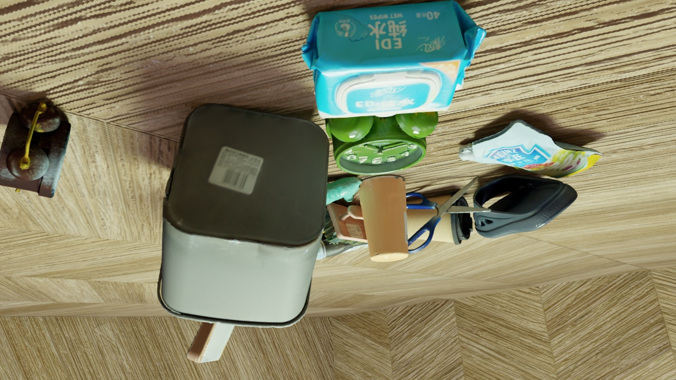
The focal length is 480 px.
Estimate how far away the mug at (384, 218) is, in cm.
76.0
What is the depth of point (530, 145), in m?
0.63
